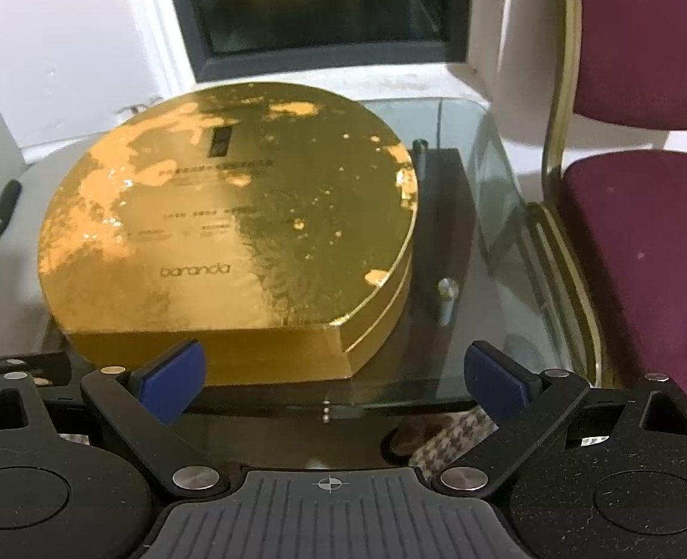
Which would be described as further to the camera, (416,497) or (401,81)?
(401,81)

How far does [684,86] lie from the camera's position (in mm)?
475

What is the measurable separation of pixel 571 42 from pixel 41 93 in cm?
82.0

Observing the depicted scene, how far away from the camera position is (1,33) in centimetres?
50.0

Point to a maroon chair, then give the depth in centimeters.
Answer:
(685,237), 43.5 centimeters

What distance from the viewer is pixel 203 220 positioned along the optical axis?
36.5 centimetres

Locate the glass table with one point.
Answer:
[484,286]

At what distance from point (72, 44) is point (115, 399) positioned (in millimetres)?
703

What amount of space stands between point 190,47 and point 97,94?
17.8cm

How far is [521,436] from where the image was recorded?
0.228ft

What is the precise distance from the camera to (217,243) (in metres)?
0.351

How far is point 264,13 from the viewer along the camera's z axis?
0.644 m

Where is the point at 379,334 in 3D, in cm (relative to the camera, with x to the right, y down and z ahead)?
(2.9, 4.5, 37.0)

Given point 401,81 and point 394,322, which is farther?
point 401,81

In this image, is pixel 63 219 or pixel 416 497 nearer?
pixel 416 497

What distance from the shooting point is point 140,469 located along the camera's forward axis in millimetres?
63

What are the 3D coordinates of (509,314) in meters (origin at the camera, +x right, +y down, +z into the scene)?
(0.165, 0.036, 0.433)

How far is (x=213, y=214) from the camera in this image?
368 millimetres

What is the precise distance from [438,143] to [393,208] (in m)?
0.294
